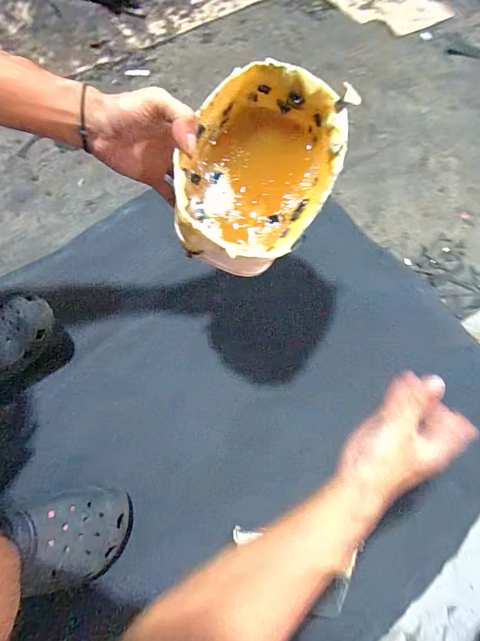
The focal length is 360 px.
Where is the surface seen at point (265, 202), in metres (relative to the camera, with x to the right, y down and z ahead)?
(0.027, -0.125, 0.380)

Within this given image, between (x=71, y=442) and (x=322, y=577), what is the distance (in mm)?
366

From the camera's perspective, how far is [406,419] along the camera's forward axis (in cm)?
32.8

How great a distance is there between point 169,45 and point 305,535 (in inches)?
39.30

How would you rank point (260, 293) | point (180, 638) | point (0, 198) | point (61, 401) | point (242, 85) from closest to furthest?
point (180, 638), point (242, 85), point (61, 401), point (260, 293), point (0, 198)

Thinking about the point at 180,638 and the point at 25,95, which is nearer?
the point at 180,638

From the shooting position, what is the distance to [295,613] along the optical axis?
271 millimetres

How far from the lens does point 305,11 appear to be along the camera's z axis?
0.876m

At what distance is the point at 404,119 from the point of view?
2.524 ft

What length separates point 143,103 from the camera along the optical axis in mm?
310

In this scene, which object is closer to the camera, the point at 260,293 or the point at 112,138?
the point at 112,138

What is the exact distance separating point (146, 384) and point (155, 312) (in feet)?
0.391

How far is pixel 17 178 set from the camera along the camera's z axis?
26.91 inches

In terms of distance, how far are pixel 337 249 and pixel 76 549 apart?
577 mm

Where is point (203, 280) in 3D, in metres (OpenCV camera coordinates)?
(-0.062, -0.068, 0.602)

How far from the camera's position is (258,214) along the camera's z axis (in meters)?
0.376

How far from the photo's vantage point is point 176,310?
1.948 feet

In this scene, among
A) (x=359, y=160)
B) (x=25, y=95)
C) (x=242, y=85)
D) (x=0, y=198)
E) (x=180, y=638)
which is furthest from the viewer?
(x=359, y=160)

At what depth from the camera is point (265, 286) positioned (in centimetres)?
59.7

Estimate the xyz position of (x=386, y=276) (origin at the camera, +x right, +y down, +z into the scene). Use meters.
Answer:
(0.257, -0.078, 0.625)

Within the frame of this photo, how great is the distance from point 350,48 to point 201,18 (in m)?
0.362

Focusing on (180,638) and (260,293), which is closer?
(180,638)

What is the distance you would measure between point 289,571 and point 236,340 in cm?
34.3
